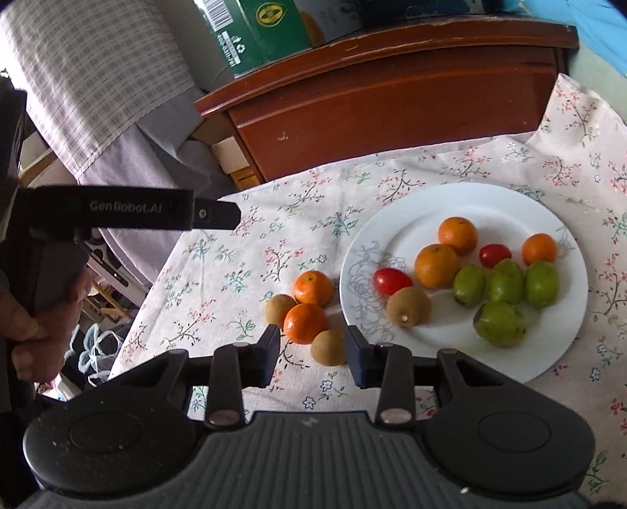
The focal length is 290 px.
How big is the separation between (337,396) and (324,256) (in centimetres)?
13.8

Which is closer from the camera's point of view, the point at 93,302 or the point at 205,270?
the point at 205,270

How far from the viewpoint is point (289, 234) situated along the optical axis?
0.332 meters

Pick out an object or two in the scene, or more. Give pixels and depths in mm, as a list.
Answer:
- white plate [549,219]: 188 mm

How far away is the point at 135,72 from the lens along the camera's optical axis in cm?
41.2

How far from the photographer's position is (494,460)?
38mm

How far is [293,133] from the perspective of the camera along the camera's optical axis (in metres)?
0.355

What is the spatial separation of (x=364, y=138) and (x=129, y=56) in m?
0.506

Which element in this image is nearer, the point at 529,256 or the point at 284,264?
the point at 529,256

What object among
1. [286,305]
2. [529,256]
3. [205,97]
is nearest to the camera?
[529,256]

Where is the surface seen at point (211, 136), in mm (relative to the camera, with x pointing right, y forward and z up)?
(-212, 565, 276)

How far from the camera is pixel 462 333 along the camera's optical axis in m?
0.175

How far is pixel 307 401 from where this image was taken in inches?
7.51

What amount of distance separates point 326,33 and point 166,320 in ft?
1.313

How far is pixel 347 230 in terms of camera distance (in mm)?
299

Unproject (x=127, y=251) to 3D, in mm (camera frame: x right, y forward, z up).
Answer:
(-434, 602, 29)

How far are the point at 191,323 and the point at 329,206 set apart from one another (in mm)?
205

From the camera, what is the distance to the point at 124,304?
84.9 cm
